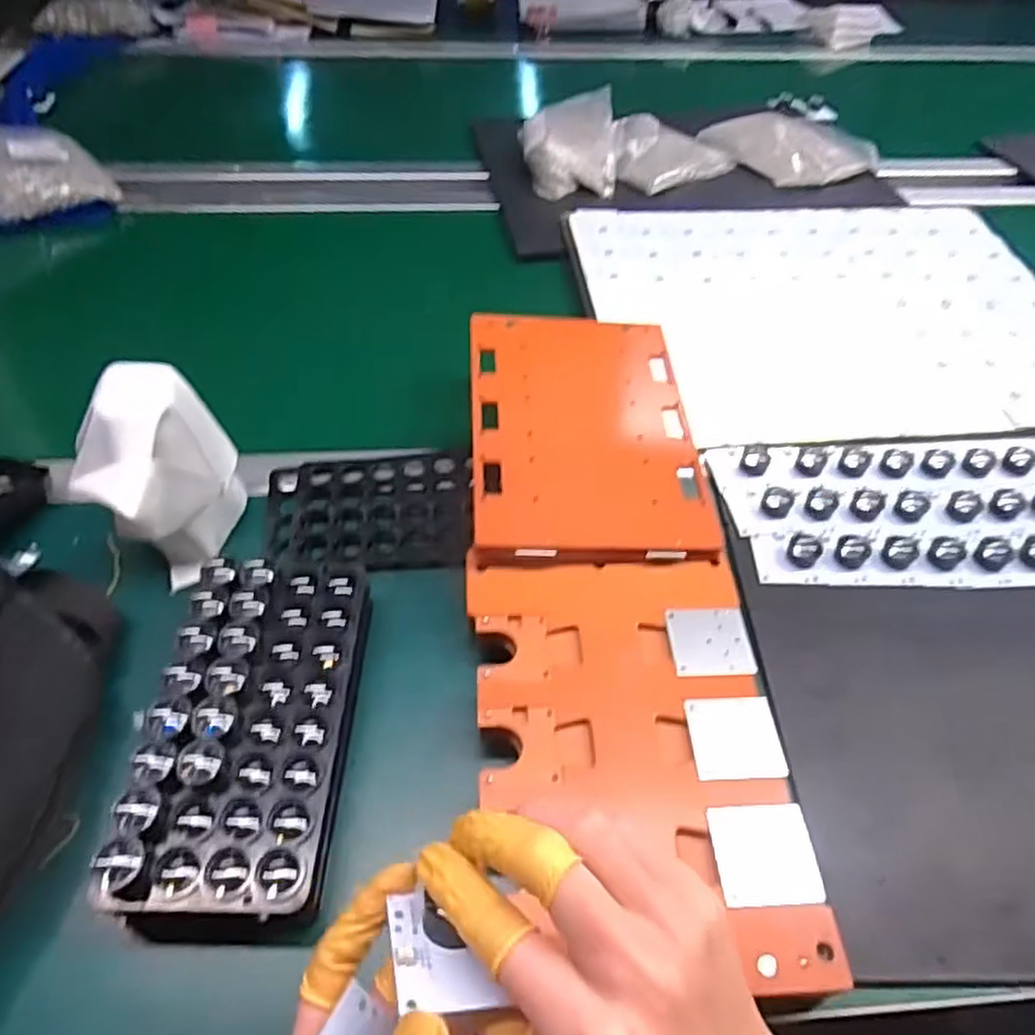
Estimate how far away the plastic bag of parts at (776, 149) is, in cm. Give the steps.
Edges: (708, 126), (875, 172)
Actual size ~ 22.0 cm
Size in pixels = sqrt((875 - 708)**2 + (172 - 126)**2) = 173 px
Focal length ~ 710 px
Distance = focal length * actual size / size in pixels = 710 * 22.0 / 173 = 90.3 cm
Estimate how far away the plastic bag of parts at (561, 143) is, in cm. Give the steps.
Edges: (604, 86), (604, 198)
Actual size ~ 13.7 cm
Size in pixels = 198 - 86 = 112 px
Distance = focal length * actual size / size in pixels = 710 * 13.7 / 112 = 86.8 cm
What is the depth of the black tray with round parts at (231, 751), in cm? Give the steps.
Edges: (259, 558), (190, 944)
Actual size ~ 21.6 cm
Size in pixels = sqrt((259 - 190)**2 + (944 - 558)**2) = 392 px
Distance = focal length * actual size / size in pixels = 710 * 21.6 / 392 = 39.1 cm
